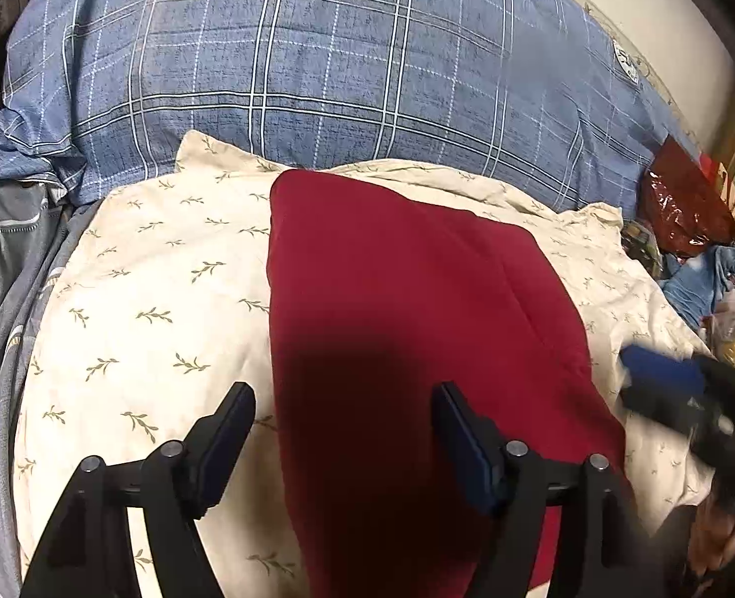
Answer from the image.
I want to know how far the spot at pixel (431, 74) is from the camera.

Approximately 30.1 cm

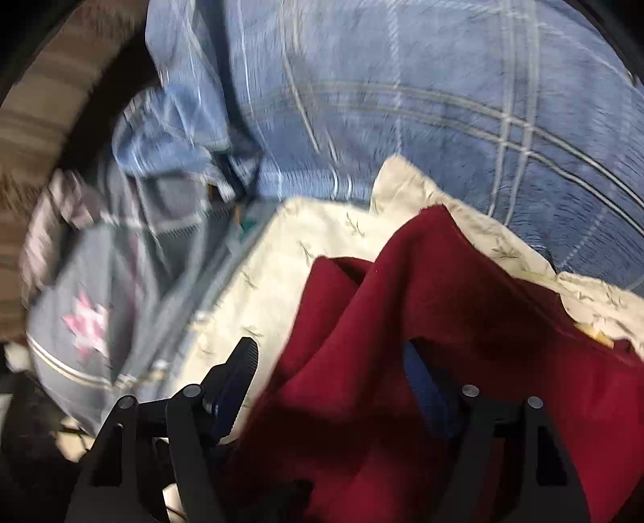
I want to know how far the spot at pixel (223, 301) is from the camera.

Approximately 20.6 cm

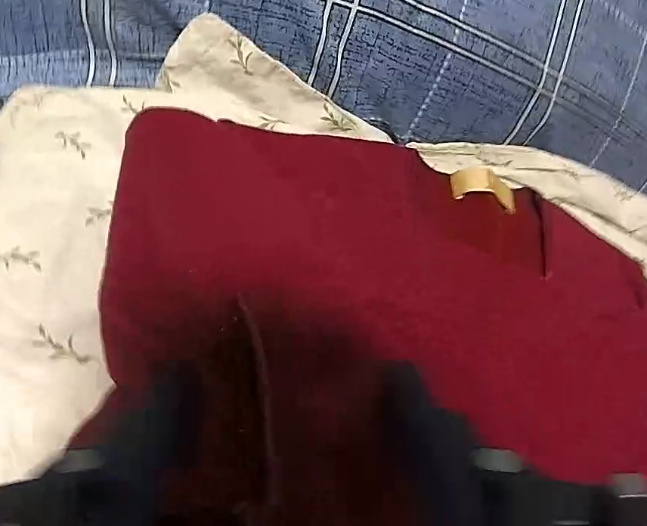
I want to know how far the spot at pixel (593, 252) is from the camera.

Approximately 28.7 cm

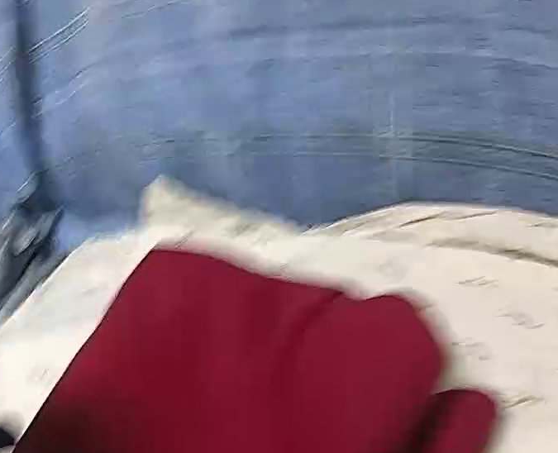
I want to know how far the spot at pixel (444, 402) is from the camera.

Approximately 21.4 cm

